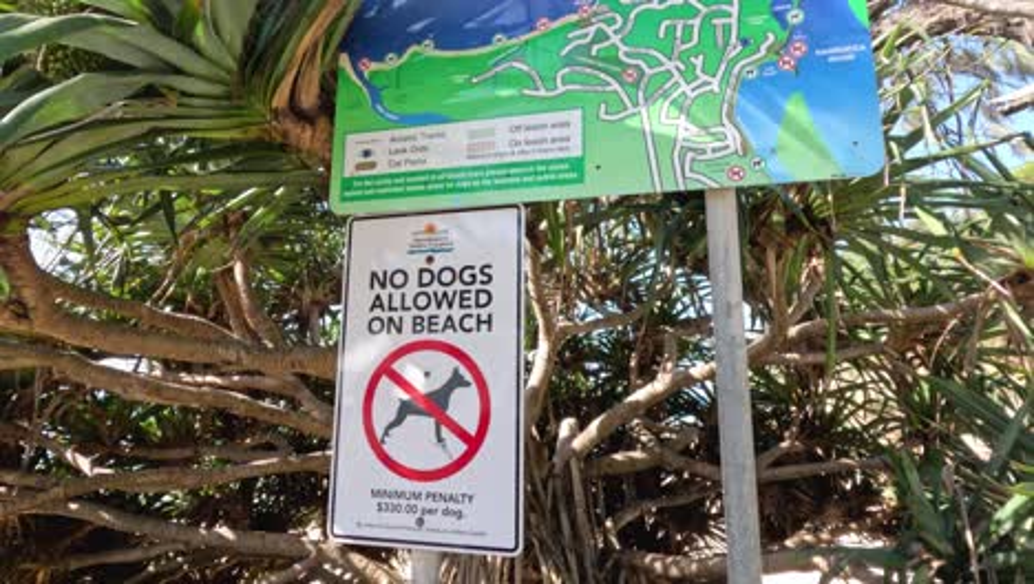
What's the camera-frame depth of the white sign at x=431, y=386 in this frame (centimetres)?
199.4 centimetres
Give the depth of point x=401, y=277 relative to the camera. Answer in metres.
2.082 metres
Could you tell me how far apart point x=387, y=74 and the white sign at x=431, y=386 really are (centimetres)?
64.6 centimetres
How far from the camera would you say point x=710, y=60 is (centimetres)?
194.2 centimetres
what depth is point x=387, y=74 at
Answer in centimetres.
220.9 centimetres
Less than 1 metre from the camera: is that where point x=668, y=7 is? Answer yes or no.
No
